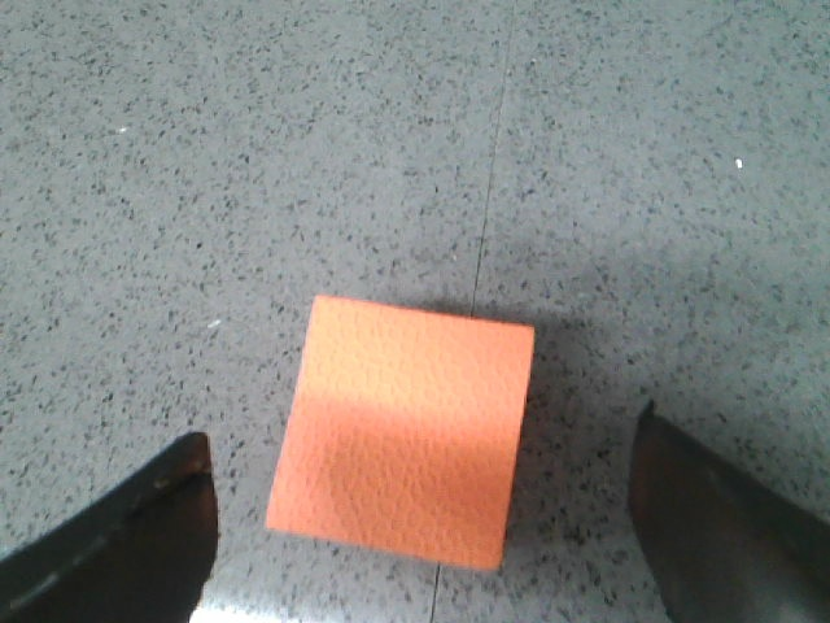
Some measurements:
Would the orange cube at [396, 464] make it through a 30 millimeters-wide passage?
no

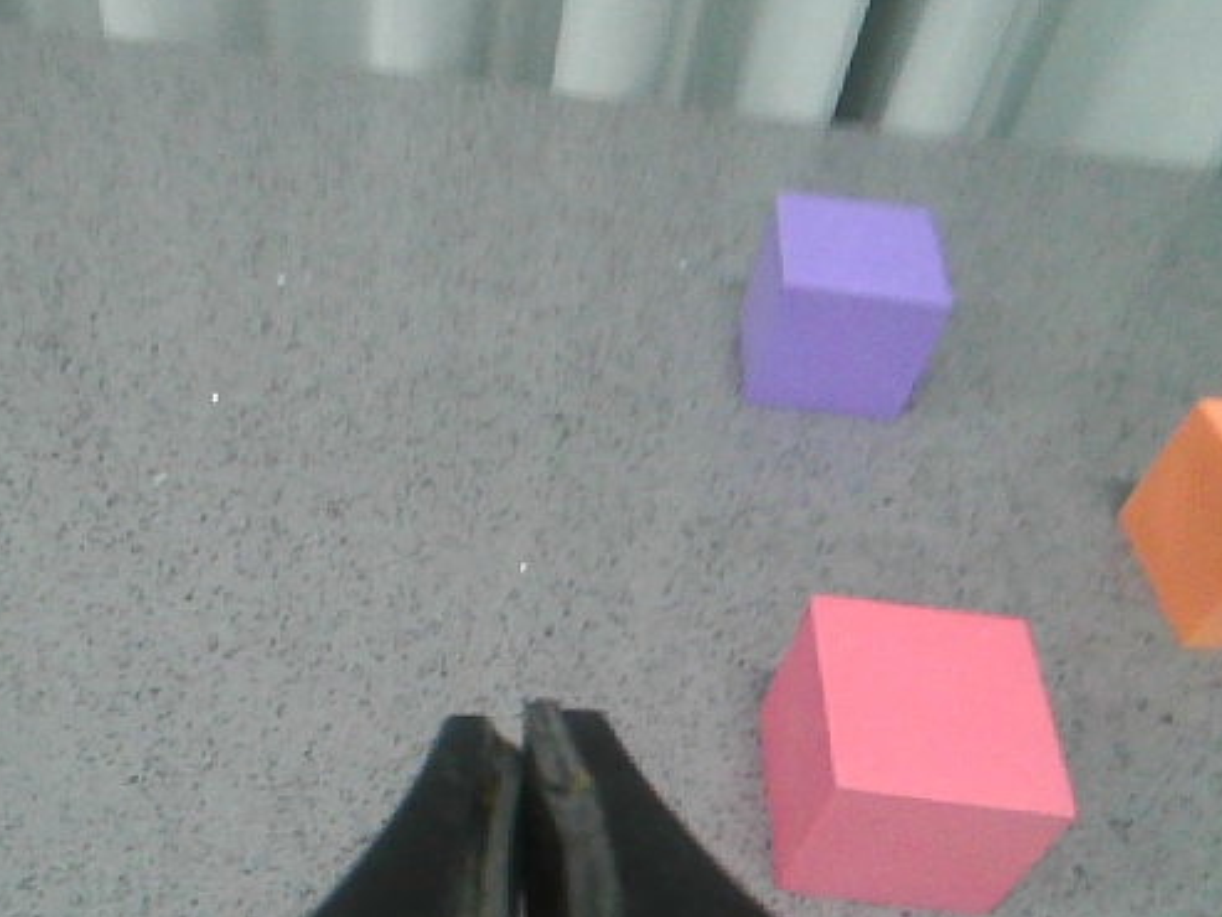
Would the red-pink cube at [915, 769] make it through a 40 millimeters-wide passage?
no

